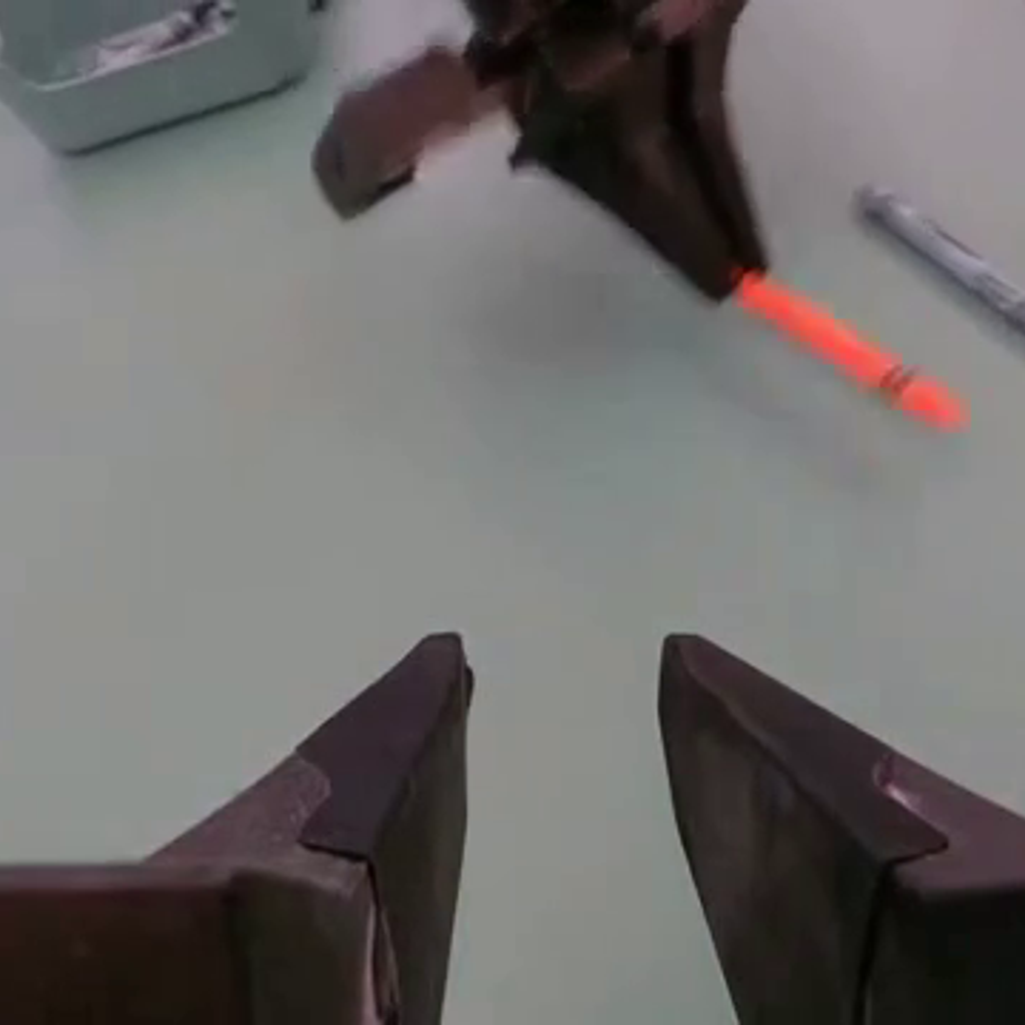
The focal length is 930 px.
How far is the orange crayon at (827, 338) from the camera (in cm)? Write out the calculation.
Physical size ≈ 8.1 cm
Endpoints: (741, 283), (964, 425)
Apparent size = √((964 - 741)² + (425 - 283)²) = 264 px
Depth = focal length × physical size / apparent size = 930 × 8.1 / 264 = 28.5 cm
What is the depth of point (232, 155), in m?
0.41
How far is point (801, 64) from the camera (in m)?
0.36
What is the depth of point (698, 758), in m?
0.09
